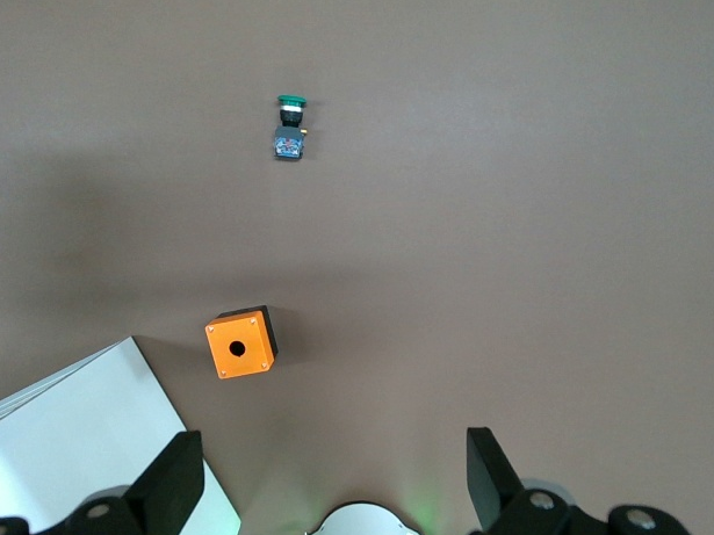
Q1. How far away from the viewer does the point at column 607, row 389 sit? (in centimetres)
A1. It's 66.9 centimetres away.

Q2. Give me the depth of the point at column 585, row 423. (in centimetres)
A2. Close to 68.0 centimetres.

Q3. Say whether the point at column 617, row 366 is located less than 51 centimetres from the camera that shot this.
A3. No.

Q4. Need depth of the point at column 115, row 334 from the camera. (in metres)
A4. The depth is 0.680 metres.

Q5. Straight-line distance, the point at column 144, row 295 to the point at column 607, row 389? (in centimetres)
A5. Straight line: 71.1 centimetres.

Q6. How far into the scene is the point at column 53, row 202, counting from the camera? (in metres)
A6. Roughly 0.647 metres from the viewpoint.

